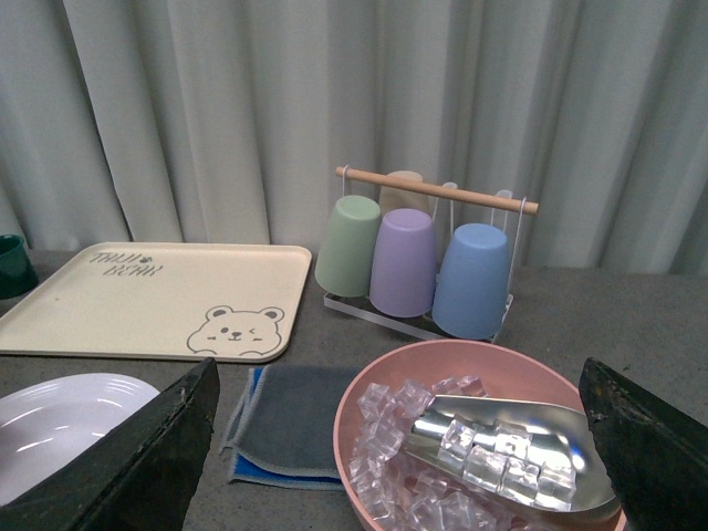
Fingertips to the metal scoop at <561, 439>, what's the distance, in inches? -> 10.3 inches
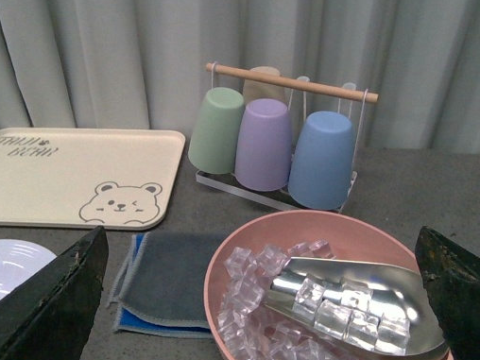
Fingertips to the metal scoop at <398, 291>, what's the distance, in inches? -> 10.4 inches
